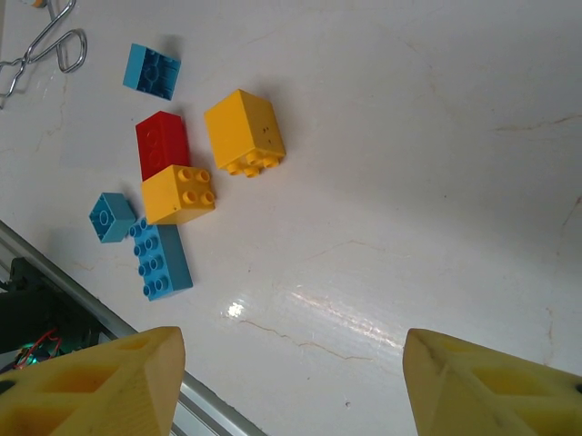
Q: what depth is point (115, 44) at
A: 13.2 inches.
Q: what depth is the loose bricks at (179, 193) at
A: 9.4 inches, roughly.
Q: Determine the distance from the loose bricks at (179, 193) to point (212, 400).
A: The distance is about 6.2 inches.
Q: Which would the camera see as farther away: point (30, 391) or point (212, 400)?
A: Point (212, 400), it's more distant.
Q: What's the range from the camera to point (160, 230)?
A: About 10.7 inches.
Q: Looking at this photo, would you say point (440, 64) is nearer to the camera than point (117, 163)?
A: yep
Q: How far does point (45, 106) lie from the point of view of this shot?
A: Approximately 16.5 inches.
